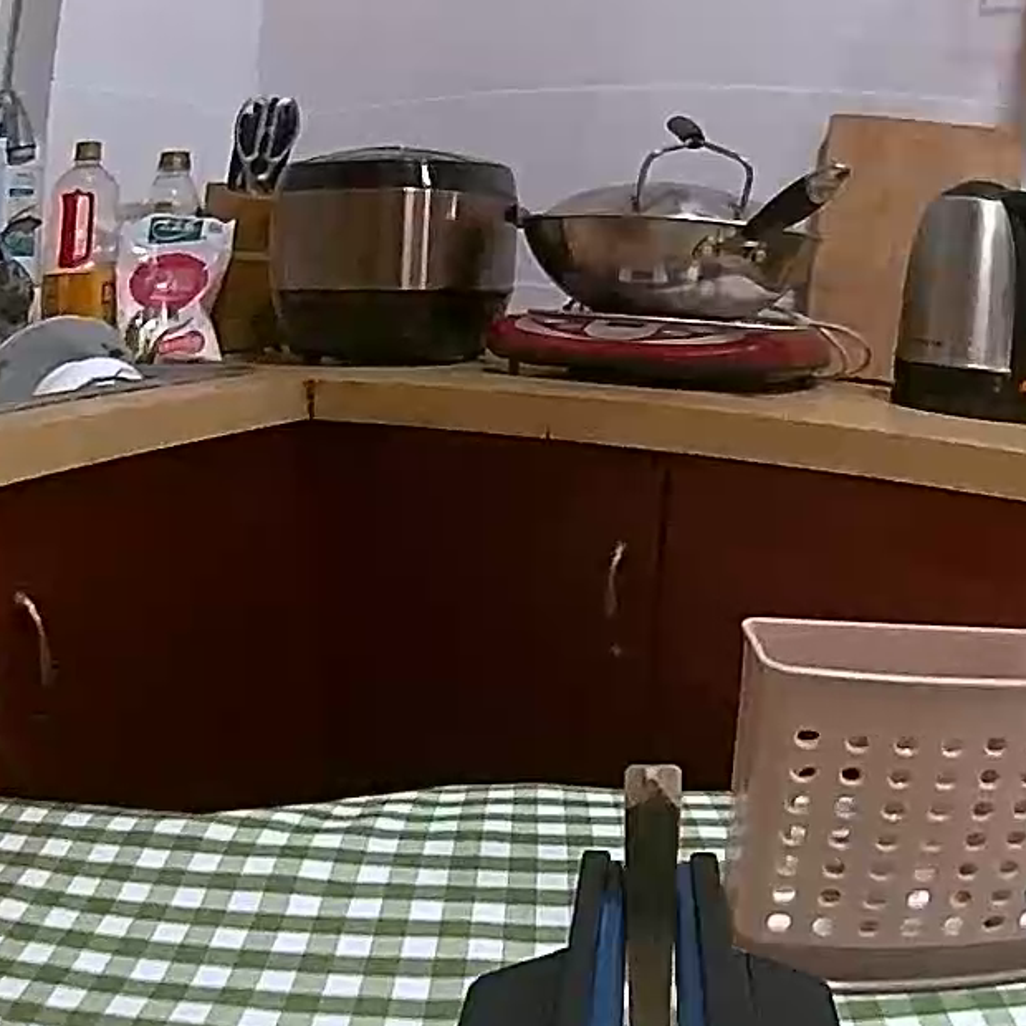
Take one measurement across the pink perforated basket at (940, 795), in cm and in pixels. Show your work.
True size ≈ 15.6 cm
Opposite edges: (936, 983), (951, 628)
Apparent size = √((951 - 936)² + (983 - 628)²) = 355 px
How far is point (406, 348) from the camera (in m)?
1.017
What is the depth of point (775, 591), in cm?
82.3
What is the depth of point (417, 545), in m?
0.917
